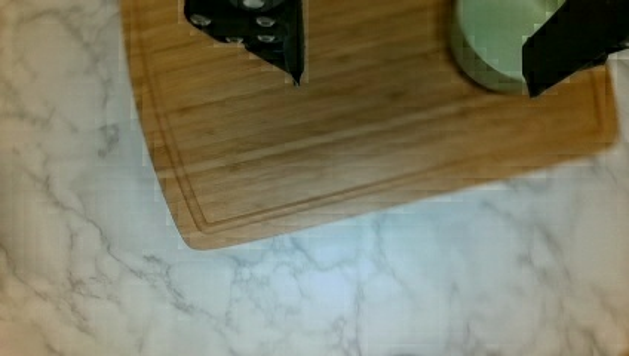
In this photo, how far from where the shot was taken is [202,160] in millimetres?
406

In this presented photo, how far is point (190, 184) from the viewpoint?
1.324 feet

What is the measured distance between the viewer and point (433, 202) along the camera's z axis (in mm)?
418

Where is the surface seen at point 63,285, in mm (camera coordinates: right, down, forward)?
(-229, 100, 407)

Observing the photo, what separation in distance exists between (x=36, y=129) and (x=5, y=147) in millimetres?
32

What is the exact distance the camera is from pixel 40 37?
430 millimetres

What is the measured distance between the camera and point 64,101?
1.392 feet

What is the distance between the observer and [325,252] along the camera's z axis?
411 mm

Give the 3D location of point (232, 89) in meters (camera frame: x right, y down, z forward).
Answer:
(-0.081, -0.075, 0.414)

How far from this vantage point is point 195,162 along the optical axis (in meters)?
0.41

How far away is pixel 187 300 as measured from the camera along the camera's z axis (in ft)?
1.33

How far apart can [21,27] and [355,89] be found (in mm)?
319

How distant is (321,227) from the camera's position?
414mm

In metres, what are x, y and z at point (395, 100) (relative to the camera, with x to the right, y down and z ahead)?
(0.067, -0.066, 0.414)

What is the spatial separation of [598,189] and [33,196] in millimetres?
516

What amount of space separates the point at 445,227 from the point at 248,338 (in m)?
0.20

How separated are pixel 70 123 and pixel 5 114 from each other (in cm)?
6.2

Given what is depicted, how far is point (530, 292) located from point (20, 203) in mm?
467
